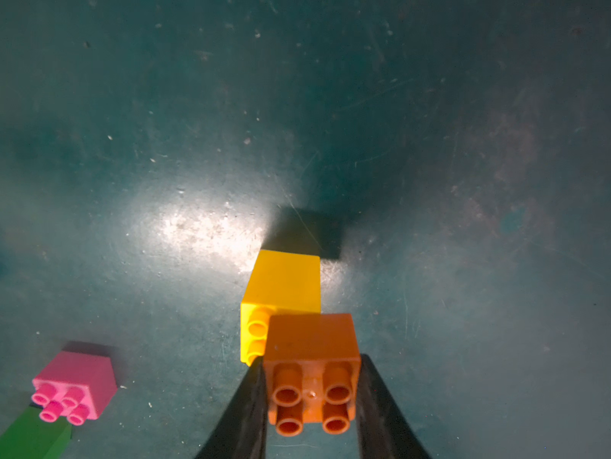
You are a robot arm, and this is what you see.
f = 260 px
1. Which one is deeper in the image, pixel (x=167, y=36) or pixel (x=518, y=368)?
pixel (x=518, y=368)
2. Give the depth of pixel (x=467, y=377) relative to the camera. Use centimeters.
17
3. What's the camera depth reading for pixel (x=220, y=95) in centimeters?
11
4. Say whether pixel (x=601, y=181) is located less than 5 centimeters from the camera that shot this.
no
